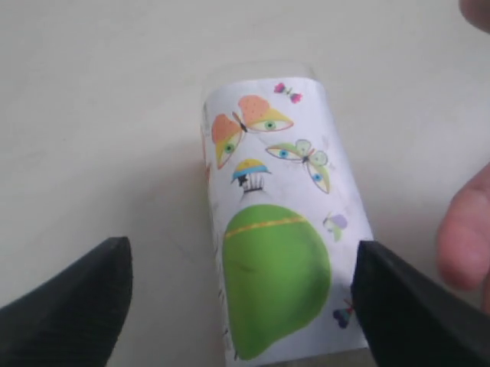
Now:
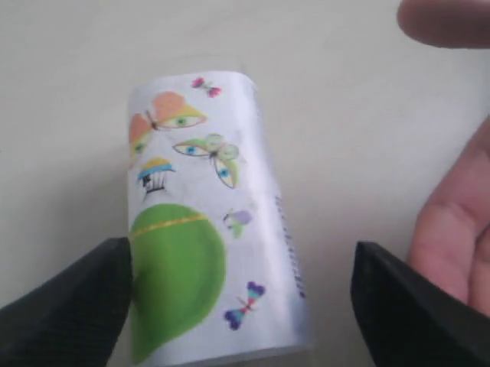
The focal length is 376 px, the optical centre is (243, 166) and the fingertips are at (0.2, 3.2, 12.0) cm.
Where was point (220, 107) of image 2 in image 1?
[303, 113]
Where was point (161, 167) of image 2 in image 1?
[257, 168]
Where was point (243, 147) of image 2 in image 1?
[330, 154]
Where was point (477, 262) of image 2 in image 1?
out of view
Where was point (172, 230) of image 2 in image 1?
[275, 230]
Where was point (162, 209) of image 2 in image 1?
[263, 209]
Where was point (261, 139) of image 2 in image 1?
[342, 146]
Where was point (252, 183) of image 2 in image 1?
[343, 188]
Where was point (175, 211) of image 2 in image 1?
[276, 211]
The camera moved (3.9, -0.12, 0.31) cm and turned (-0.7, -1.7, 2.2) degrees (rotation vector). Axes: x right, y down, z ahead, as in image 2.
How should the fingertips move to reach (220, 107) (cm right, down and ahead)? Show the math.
Same point in image 1: (303, 113)
Lens distortion: small
With the camera's turn undone = (303, 113) rotated by (0.7, 1.7, -2.2) degrees = (312, 106)
Parallax in x = 312 - 220 = 92 px
Pixels from centre = 312 - 243 = 69 px
Depth = (focal length · move right - pixels from centre · move ahead) / parallax = (376 · 3.9 - 69 · 0.31) / 92 = (1466.4 - 21.39) / 92 = 1445.01 / 92 = 15.7 cm
Right of the camera = (x - centre x) · depth / focal length = (220 - 243) · 15.7 / 376 = -1.0 cm
Down from the camera = (y - centre y) · depth / focal length = (107 - 166) · 15.7 / 376 = -2.5 cm
Offset = (right, down, depth) - fingertips = (-1.0, -2.5, 15.7) - (0.2, 3.2, 12.0) = (-1.2, -5.7, 3.7) cm
Between the fingers? no
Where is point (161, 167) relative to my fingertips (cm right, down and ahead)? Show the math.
Same point in image 1: (257, 168)
Lens distortion: small
With the camera's turn undone = (257, 168) rotated by (0.7, 1.7, -2.2) degrees = (268, 163)
Parallax in x = 268 - 161 = 107 px
Pixels from centre = 268 - 243 = 25 px
Depth = (focal length · move right - pixels from centre · move ahead) / parallax = (376 · 3.9 - 25 · 0.31) / 107 = (1466.4 - 7.75) / 107 = 1458.65 / 107 = 13.6 cm
Right of the camera = (x - centre x) · depth / focal length = (161 - 243) · 13.6 / 376 = -3.0 cm
Down from the camera = (y - centre y) · depth / focal length = (167 - 166) · 13.6 / 376 = 0.0 cm
Offset = (right, down, depth) - fingertips = (-3.0, 0.0, 13.6) - (0.2, 3.2, 12.0) = (-3.2, -3.2, 1.6) cm
Between the fingers? no
